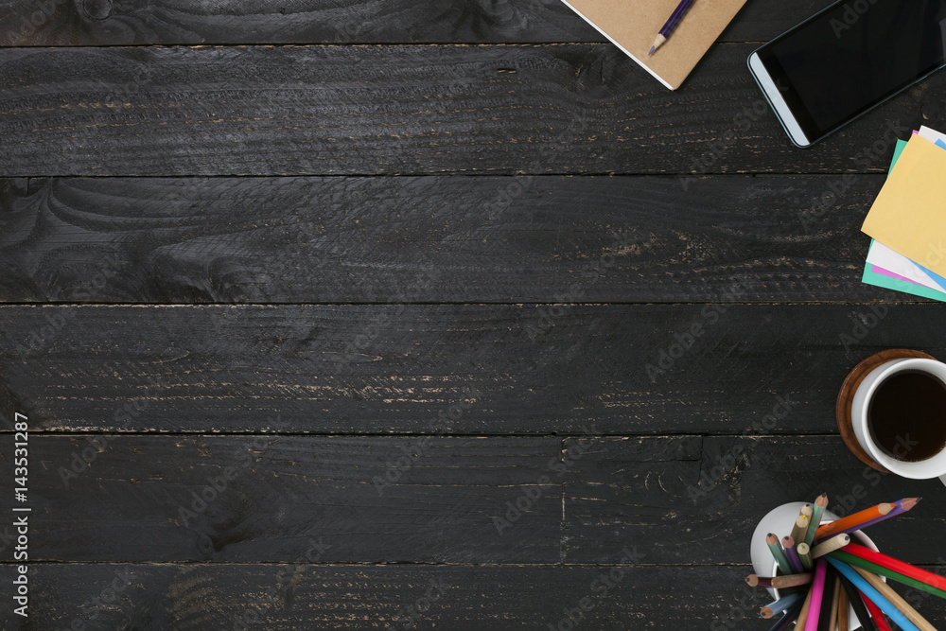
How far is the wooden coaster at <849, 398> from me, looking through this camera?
Around 53.6 cm.
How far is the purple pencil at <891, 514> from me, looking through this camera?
Around 39.8 cm.
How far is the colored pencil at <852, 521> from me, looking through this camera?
Around 42.5 cm.
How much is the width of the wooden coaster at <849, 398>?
Around 7.3 cm.
